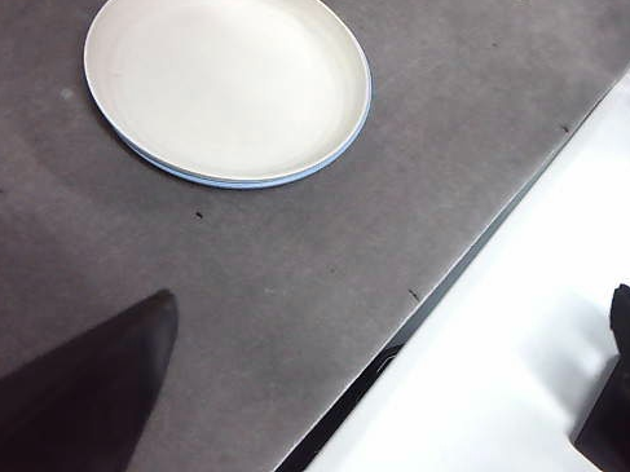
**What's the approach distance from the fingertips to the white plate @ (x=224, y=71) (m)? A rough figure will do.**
That'd be 0.35 m.

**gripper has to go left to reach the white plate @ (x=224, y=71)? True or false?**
True

